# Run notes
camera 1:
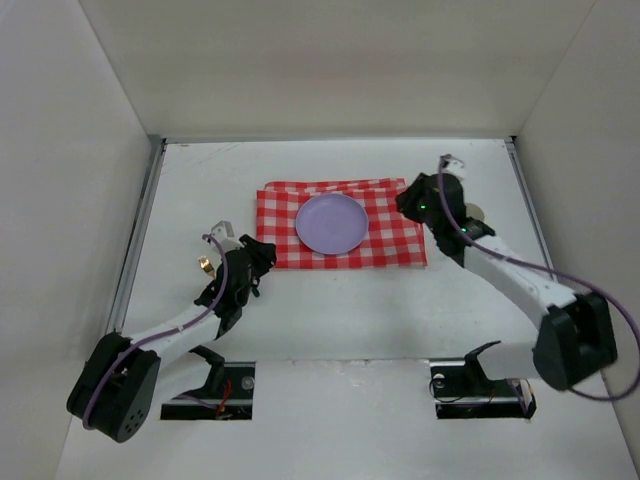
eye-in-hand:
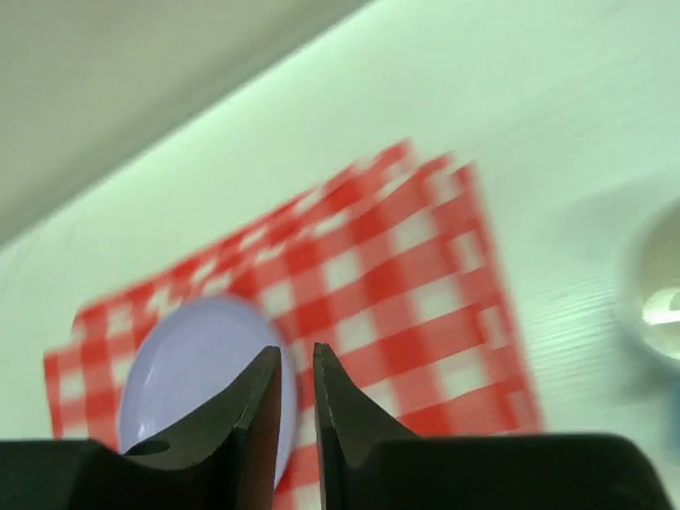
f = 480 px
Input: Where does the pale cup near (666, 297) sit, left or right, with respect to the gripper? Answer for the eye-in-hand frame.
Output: Right
